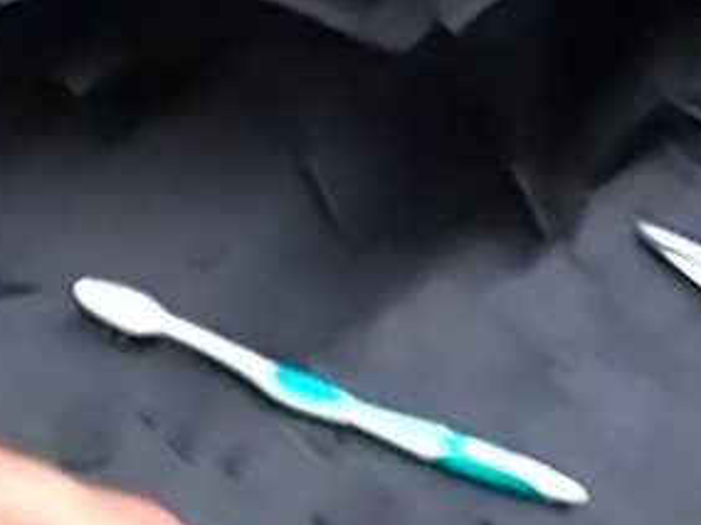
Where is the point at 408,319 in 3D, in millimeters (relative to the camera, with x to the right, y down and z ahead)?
(20, 20, 577)

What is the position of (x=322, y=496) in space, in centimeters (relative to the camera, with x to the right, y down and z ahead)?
(-1.0, 7.7, 54.1)

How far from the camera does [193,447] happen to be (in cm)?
54.2

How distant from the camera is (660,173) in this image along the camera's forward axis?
63.2 cm

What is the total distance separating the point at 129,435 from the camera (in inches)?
21.28

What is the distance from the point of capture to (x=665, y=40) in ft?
1.88

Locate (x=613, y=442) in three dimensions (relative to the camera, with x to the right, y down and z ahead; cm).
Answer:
(8.9, 6.1, 56.6)

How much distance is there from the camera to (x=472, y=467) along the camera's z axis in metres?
0.55

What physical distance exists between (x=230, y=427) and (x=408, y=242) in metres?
0.10

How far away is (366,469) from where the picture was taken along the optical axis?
0.55m

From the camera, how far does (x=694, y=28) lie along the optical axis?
0.58 metres

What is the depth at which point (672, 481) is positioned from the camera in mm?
561

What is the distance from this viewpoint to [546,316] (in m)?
0.60

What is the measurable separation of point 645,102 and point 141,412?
217 mm
